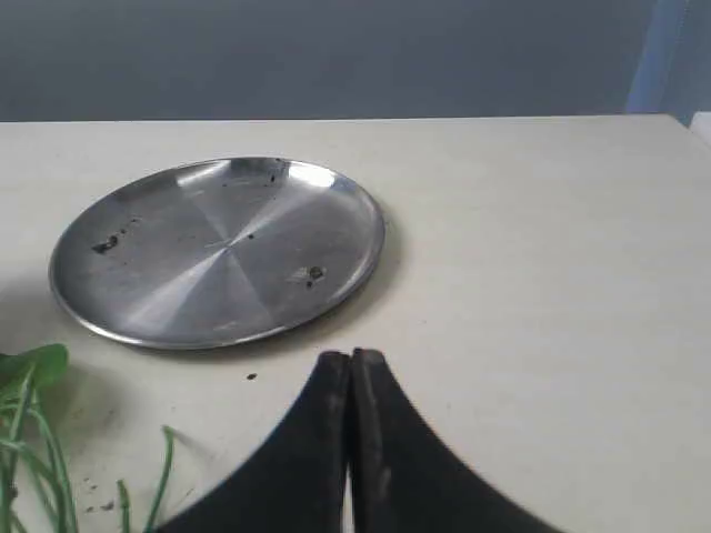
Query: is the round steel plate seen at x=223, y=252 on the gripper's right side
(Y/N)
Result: N
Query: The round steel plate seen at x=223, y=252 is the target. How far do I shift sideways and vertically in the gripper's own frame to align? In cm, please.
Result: 10.3 cm left / 9.1 cm down.
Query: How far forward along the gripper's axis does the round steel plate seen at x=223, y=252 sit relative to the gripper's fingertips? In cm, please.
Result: 31.8 cm forward.
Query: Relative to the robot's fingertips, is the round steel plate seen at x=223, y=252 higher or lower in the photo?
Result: Higher.
